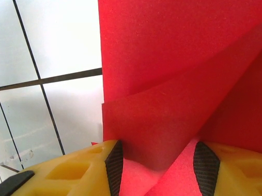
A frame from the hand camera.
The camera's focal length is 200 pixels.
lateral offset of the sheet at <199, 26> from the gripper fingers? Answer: About 0.5 in right, I think.
